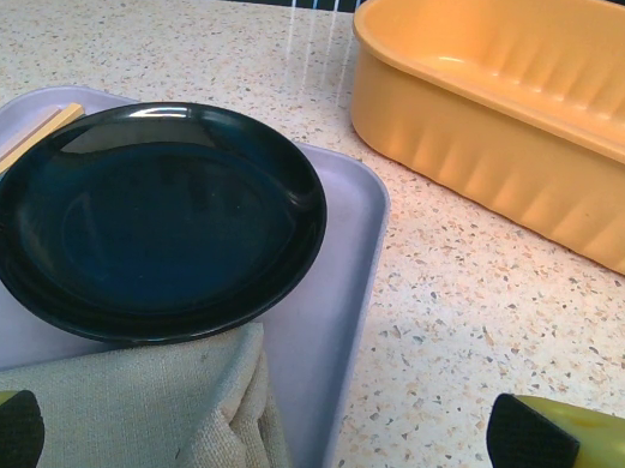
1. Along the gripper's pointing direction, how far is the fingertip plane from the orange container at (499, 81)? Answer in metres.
0.285 m
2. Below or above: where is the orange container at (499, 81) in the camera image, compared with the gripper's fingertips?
Above
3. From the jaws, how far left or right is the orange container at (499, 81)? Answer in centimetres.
Right: 16.6 cm
